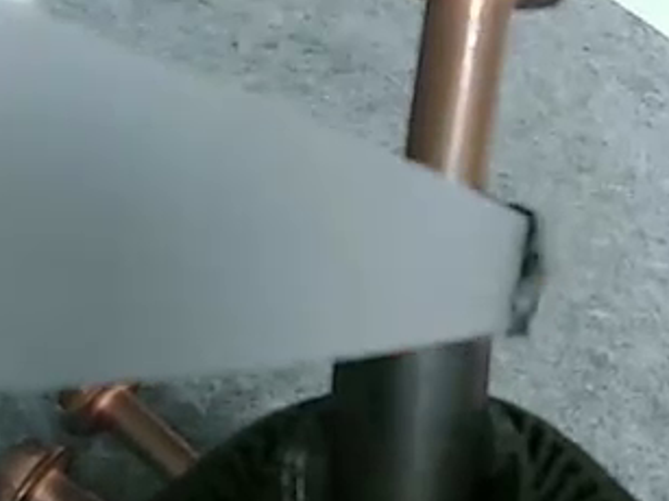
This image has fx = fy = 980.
What distance is the surface at 168,495 from the camera at, in cm? No need to be exact.
=> 10
What distance is the surface at 301,430 from the camera at, in cm? No need to be exact.
=> 12
What distance is the surface at 635,351 from the camera at, in cm? No need to be exact.
=> 29
What distance is the surface at 628,231 from the camera at, in cm? No need to be exact.
=> 33
What distance is the surface at 144,386 from the camera at, in cm? No need to be exact.
=> 24
What distance is the surface at 323,118 from the camera at, in cm? No need to be exact.
=> 33
